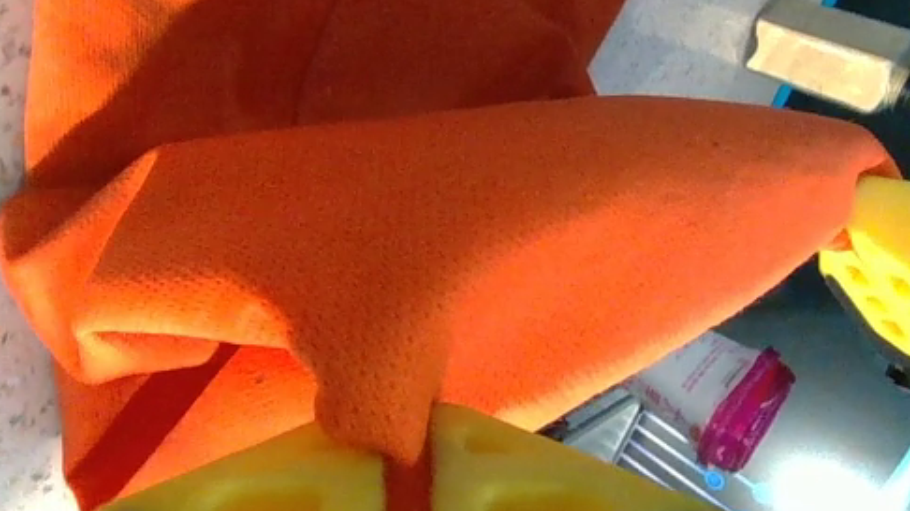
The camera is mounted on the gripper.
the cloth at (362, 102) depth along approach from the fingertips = 13 cm
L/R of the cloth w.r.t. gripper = left
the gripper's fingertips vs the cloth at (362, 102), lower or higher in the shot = lower
